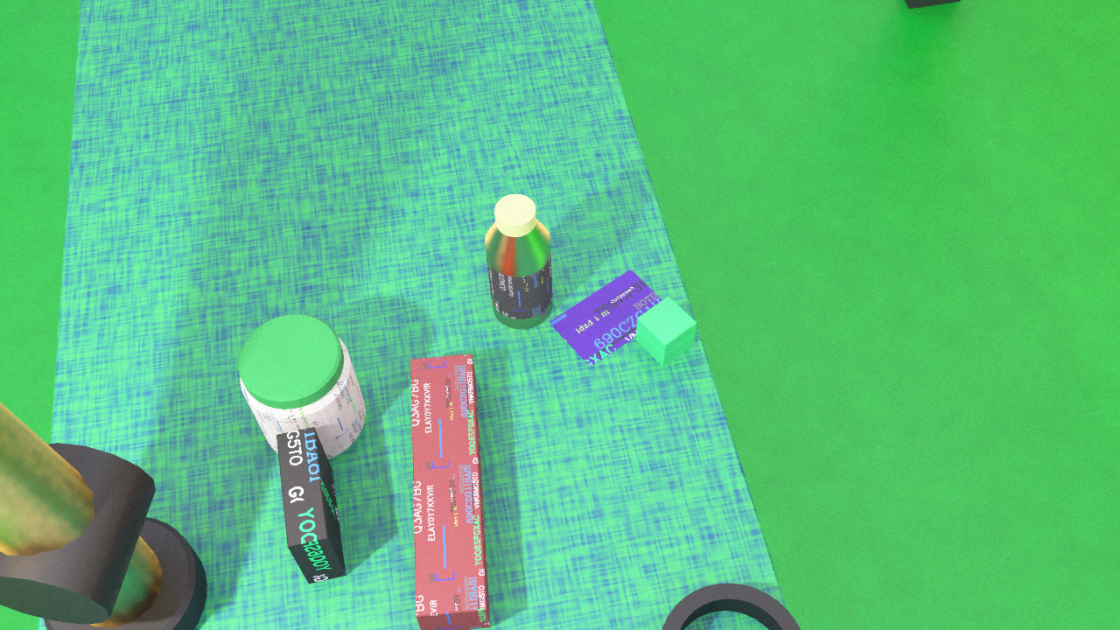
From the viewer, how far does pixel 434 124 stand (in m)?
1.03

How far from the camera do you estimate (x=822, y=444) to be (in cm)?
158.7

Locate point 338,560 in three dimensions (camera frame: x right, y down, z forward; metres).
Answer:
(-0.152, 0.168, 0.761)

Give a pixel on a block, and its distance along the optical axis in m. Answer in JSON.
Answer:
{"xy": [666, 331], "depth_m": 0.857}

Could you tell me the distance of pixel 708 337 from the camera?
169.1 centimetres

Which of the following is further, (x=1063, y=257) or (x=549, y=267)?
(x=1063, y=257)

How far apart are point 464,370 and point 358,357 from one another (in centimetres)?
10.3

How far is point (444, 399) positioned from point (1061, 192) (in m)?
1.39

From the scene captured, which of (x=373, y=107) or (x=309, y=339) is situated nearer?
(x=309, y=339)

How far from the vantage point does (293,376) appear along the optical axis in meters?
0.77

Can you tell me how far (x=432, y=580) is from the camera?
0.74 metres

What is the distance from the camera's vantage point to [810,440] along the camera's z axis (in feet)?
5.22

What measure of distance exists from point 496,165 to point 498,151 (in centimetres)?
1.7

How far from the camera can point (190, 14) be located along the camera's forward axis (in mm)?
1115

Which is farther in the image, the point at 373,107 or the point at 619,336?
the point at 373,107

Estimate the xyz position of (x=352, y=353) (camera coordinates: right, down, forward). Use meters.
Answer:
(-0.166, 0.031, 0.889)

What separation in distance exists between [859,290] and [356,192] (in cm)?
99.5

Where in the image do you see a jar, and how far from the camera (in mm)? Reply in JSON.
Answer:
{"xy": [302, 381], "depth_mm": 764}

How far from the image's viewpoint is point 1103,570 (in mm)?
1477
